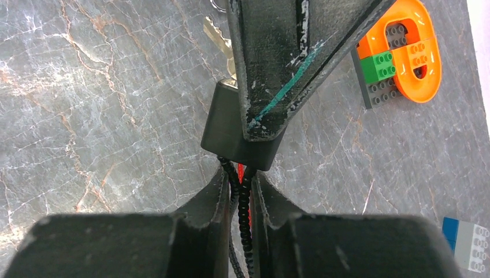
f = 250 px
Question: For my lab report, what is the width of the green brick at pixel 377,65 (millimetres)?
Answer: 37

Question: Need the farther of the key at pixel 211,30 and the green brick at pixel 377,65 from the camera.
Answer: green brick

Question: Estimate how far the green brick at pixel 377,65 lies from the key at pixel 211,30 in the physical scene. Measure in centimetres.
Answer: 20.1

